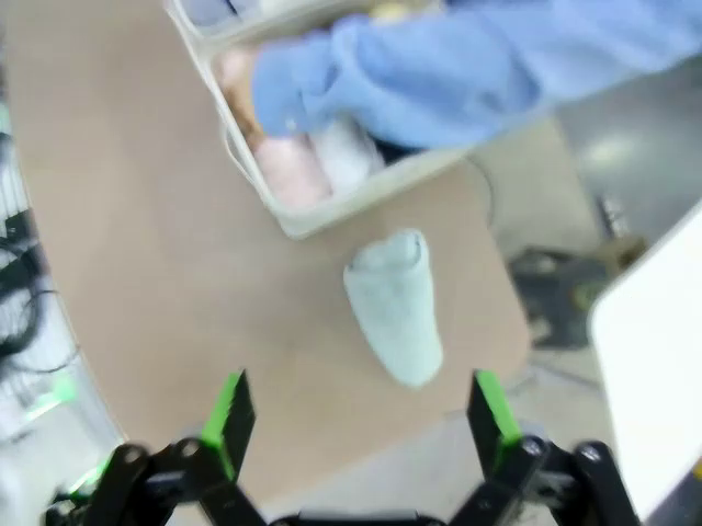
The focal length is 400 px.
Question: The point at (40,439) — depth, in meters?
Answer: Close to 0.429 meters.

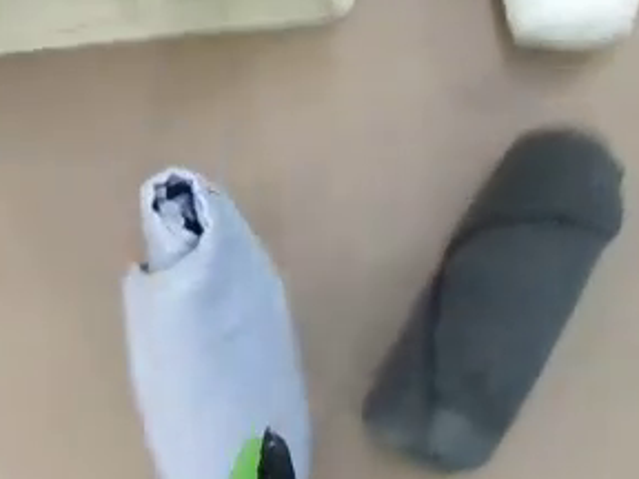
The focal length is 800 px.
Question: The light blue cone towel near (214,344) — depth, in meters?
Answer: Close to 0.340 meters.

